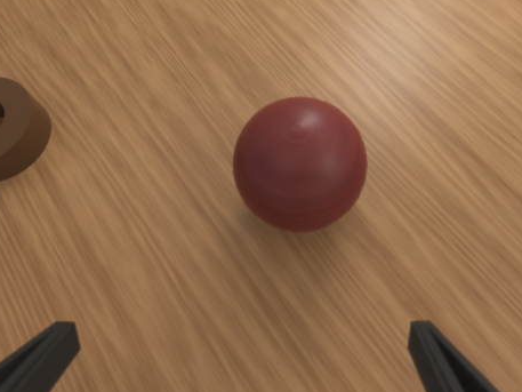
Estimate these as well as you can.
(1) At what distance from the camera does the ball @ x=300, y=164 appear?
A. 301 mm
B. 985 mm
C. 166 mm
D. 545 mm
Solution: C
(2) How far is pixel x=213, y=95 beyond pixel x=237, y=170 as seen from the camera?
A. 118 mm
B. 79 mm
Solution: B
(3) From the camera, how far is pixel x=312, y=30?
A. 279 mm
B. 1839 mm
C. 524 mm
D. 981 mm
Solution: A
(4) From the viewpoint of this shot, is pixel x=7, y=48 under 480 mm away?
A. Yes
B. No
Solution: A
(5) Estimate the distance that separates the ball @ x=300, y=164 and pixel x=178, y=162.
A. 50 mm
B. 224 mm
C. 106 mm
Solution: C
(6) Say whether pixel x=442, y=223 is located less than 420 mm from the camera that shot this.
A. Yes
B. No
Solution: A
